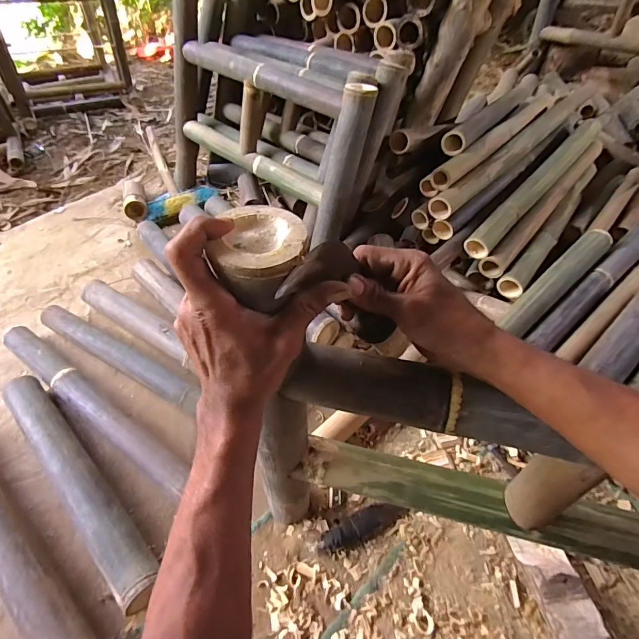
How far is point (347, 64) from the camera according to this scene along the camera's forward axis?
3.472 ft

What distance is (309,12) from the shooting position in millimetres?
1179

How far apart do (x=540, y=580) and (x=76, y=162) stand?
2.376 metres

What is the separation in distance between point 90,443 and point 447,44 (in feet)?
4.110

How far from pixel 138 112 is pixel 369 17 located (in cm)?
172.5

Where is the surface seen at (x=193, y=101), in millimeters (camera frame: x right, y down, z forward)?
(-394, -676, 1234)

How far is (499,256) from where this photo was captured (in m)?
1.021

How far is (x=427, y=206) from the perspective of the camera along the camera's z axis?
1.049 meters

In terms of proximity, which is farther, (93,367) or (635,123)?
(635,123)

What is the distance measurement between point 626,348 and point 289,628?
31.18 inches

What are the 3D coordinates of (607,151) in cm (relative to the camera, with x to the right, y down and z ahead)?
(100.8, -59.5, 151.1)

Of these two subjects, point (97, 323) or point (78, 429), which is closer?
point (78, 429)

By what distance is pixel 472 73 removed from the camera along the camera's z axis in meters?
1.191

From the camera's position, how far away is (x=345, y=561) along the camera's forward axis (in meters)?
0.707

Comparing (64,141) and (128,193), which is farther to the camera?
(64,141)

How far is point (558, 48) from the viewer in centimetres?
185.3

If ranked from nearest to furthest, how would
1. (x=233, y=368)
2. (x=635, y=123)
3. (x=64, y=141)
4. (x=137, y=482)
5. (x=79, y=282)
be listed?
1. (x=233, y=368)
2. (x=137, y=482)
3. (x=79, y=282)
4. (x=635, y=123)
5. (x=64, y=141)

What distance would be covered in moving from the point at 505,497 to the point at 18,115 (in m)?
2.733

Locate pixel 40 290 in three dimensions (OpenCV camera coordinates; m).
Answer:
(-0.799, -0.084, 1.121)

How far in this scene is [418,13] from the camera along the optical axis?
1009mm

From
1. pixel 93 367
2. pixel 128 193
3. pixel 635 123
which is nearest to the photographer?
pixel 93 367

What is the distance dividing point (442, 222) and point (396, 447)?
22.33 inches

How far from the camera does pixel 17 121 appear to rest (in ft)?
6.751
